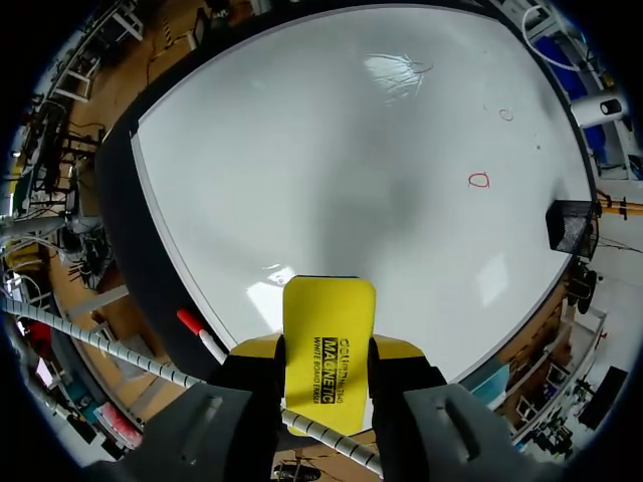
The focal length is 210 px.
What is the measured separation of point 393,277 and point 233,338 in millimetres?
194

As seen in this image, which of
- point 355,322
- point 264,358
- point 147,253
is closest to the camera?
point 264,358

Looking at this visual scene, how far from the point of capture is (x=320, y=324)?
95 millimetres

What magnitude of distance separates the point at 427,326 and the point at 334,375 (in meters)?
0.174

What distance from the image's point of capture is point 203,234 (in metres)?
0.199

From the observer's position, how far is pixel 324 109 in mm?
186

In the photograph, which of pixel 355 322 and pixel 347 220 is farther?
pixel 347 220

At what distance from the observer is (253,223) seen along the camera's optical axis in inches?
7.84

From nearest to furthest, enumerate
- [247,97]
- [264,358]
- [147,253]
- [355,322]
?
[264,358] → [355,322] → [247,97] → [147,253]

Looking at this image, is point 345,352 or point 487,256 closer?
point 345,352

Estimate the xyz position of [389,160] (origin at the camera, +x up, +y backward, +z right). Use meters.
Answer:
(0.086, -0.194, 0.063)

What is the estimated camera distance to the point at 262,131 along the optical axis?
0.615 feet

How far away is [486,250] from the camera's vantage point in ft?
0.684

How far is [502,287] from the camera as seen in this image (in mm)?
216

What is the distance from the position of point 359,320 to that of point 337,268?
0.111 meters

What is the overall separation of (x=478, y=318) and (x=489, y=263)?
0.077 metres

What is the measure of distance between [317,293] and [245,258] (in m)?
0.131

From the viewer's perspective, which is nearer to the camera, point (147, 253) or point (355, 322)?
point (355, 322)

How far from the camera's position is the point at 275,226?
0.656ft

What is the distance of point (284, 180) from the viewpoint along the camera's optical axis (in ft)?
0.639

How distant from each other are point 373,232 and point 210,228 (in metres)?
0.168

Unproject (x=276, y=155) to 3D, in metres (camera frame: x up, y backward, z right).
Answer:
(0.089, -0.191, -0.049)

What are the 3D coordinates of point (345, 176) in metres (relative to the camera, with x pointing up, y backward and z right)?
(0.067, -0.196, 0.018)
